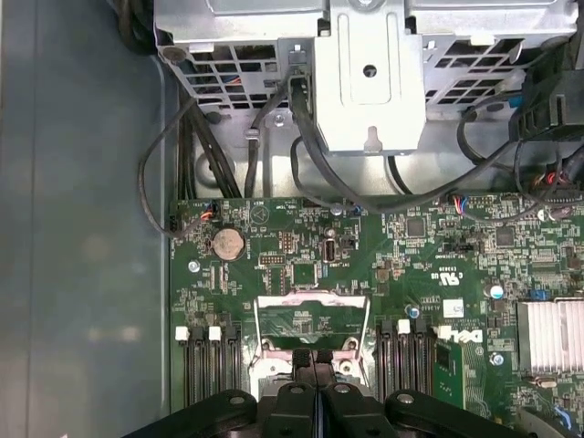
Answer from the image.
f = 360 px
**Question:** Could you estimate how far the spot at pixel (361,258) is from the camera, in mm?
**Answer:** 237

**Question:** So how far is the metal cage at (375,73) from the green circuit board at (411,237), in mm?
**Answer:** 115

**Question:** Work out how far the green circuit board at (411,237) is from the camera's viewpoint. [mm]
**Answer:** 237

